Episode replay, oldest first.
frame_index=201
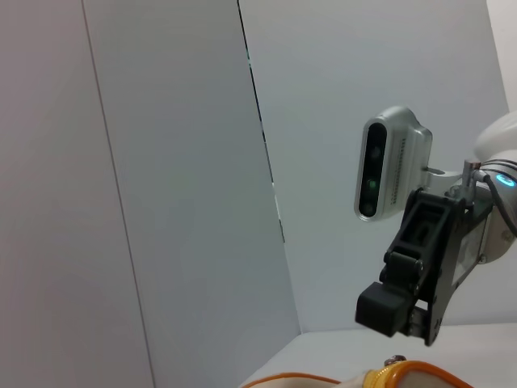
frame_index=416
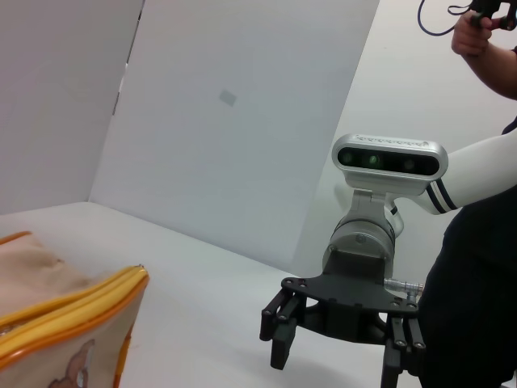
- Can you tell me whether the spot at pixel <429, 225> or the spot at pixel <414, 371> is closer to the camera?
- I'd say the spot at pixel <414, 371>.
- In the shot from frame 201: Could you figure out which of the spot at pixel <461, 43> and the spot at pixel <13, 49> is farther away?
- The spot at pixel <461, 43> is further away.
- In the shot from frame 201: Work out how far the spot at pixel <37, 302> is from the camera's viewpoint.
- Roughly 0.461 metres from the viewpoint.
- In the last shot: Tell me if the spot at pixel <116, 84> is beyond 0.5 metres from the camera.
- yep
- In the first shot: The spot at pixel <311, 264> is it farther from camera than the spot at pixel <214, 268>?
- yep
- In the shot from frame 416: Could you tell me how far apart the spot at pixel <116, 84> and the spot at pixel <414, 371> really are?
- They're about 0.750 metres apart.
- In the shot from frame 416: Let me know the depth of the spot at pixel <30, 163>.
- Roughly 0.737 metres from the viewpoint.
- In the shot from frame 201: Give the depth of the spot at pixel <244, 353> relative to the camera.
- Estimated at 0.741 metres.
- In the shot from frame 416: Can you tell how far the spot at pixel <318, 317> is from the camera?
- The depth is 0.372 metres.
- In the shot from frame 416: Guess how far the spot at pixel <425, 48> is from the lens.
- Its depth is about 1.590 metres.
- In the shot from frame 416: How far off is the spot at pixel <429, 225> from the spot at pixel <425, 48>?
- Around 0.590 metres.
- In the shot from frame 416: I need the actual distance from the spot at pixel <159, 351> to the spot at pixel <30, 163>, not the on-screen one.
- Estimated: 0.408 metres.
